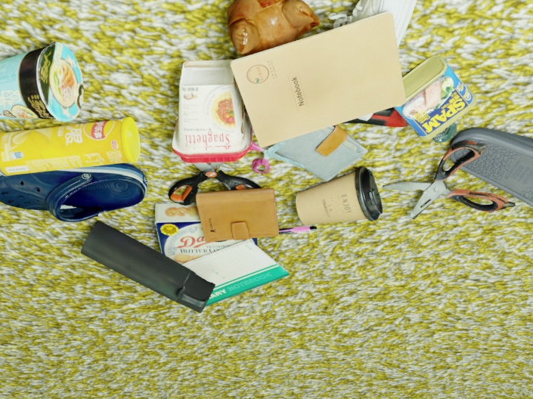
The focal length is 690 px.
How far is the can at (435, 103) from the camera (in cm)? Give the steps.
Edges: (409, 72), (453, 124)
Physical size across the view ≈ 10.0 cm
Size in pixels = √((453 - 409)² + (124 - 72)²) = 68 px
Distance = focal length · physical size / size in pixels = 690 · 10.0 / 68 = 101.5 cm
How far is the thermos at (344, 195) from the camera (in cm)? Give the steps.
Edges: (297, 214), (378, 191)
Physical size across the view ≈ 14.3 cm
Size in pixels = √((378 - 297)² + (214 - 191)²) = 84 px
Distance = focal length · physical size / size in pixels = 690 · 14.3 / 84 = 117.5 cm
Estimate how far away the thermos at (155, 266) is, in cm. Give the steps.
Edges: (87, 235), (208, 298)
Physical size across the view ≈ 24.4 cm
Size in pixels = √((208 - 87)² + (298 - 235)²) = 136 px
Distance = focal length · physical size / size in pixels = 690 · 24.4 / 136 = 123.8 cm
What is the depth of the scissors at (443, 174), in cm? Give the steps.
Edges: (394, 190), (481, 145)
Physical size across the view ≈ 16.2 cm
Size in pixels = √((481 - 394)² + (190 - 145)²) = 98 px
Distance = focal length · physical size / size in pixels = 690 · 16.2 / 98 = 114.1 cm
